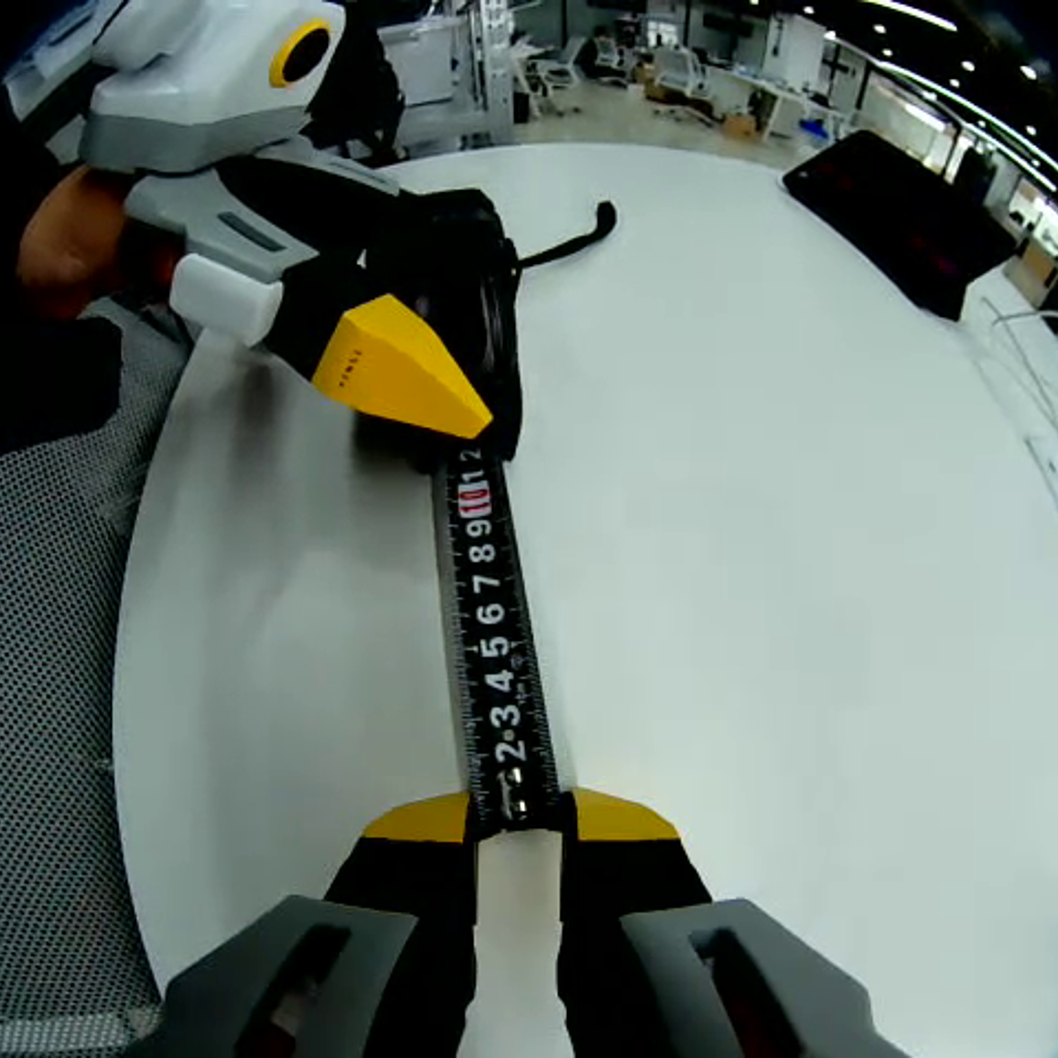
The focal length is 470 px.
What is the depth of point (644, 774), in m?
0.124
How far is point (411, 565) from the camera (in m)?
0.152
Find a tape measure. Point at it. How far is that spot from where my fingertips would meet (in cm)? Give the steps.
Where the fingertips would meet: pixel (535, 772), depth: about 12.5 cm
Tape measure: pixel (512, 783), depth: about 10.6 cm
Forward = object depth - fingertip depth = 10.6 - 12.5 = -1.9 cm
Right of the fingertips: about -0.6 cm
Down from the fingertips: about -0.6 cm
Straight-line distance = sqrt(forward^2 + right^2 + down^2) = sqrt((-1.9)^2 + (-0.6)^2 + (-0.6)^2) = 2.1 cm
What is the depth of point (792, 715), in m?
0.127
